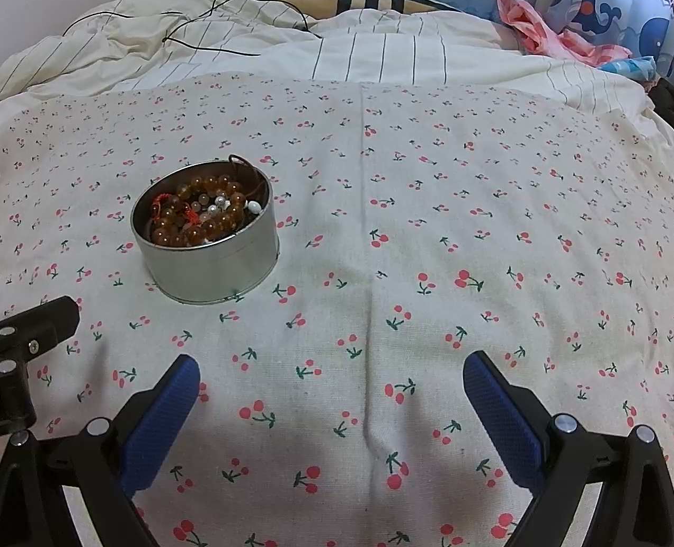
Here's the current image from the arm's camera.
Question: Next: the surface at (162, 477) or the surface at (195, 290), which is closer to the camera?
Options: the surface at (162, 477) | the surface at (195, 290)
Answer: the surface at (162, 477)

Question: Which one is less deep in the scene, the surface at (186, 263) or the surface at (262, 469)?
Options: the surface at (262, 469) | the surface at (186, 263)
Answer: the surface at (262, 469)

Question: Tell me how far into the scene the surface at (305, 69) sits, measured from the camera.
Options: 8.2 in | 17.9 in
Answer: 17.9 in

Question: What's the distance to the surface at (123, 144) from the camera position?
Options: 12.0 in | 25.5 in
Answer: 12.0 in

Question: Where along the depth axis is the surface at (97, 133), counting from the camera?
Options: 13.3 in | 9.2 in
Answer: 13.3 in

